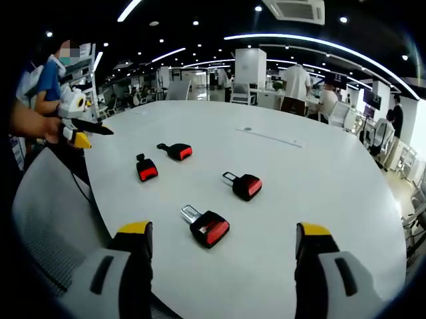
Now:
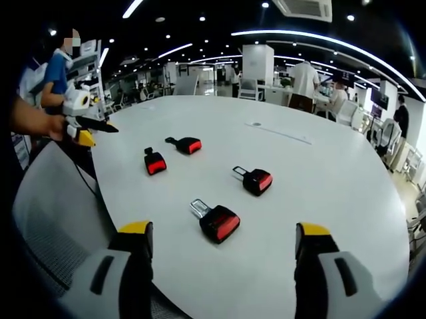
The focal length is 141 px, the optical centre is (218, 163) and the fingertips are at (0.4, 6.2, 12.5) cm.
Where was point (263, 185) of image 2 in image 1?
[253, 190]
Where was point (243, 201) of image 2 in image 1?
[233, 206]
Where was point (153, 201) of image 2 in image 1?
[145, 207]
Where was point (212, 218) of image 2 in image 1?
[202, 223]
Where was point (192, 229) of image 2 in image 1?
[183, 234]
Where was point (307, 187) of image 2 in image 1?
[298, 190]
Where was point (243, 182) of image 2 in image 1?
[232, 187]
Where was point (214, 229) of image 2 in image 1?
[204, 234]
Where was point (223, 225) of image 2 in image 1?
[213, 230]
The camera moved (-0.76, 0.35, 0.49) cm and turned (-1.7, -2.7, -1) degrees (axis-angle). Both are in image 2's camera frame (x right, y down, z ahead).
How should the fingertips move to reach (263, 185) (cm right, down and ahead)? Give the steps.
In image 1: (253, 190)
Lens distortion: small
Corrected for the turn = (253, 190) rotated by (1.7, 2.7, 1) degrees = (259, 187)
Shift in x = 259 - 263 = -4 px, too small to triangulate
Depth by eye ≈ 25.8 cm
Right of the camera ≈ 8.7 cm
Down from the camera ≈ 4.3 cm
From the fingertips = (right, down, depth) - fingertips = (8.7, 4.3, 25.8) - (0.4, 6.2, 12.5) = (8.3, -1.9, 13.3) cm
Between the fingers? no
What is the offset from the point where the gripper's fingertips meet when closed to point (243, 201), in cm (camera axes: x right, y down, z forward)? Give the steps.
In image 1: (233, 206)
Lens distortion: small
Corrected for the turn = (233, 206) rotated by (1.7, 2.7, 1) degrees = (239, 202)
Shift in x = 239 - 243 = -4 px, too small to triangulate
Depth by eye ≈ 25.5 cm
Right of the camera ≈ 4.8 cm
Down from the camera ≈ 7.0 cm
From the fingertips = (right, down, depth) - fingertips = (4.8, 7.0, 25.5) - (0.4, 6.2, 12.5) = (4.4, 0.8, 13.0) cm
Between the fingers? no
